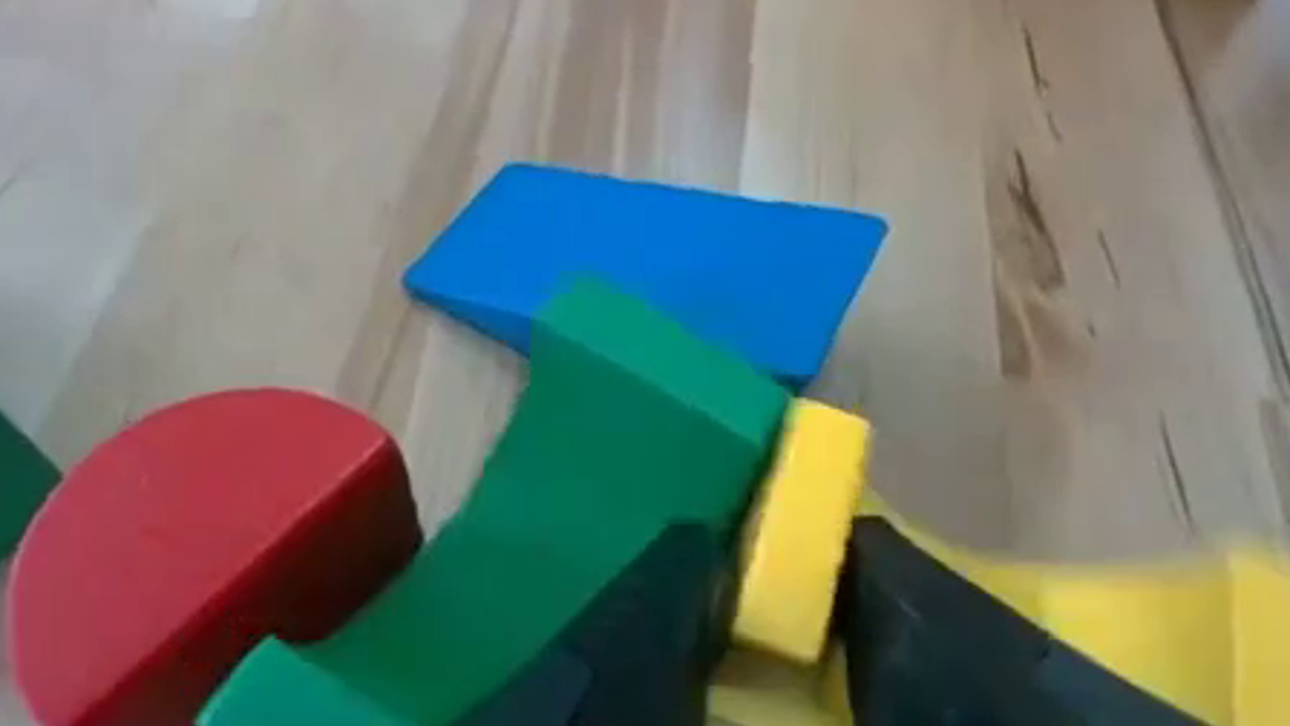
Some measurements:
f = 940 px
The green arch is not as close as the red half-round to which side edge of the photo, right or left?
left

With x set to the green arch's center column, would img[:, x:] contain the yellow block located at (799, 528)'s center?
yes

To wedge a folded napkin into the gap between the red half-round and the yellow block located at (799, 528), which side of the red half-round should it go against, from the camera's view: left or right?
right

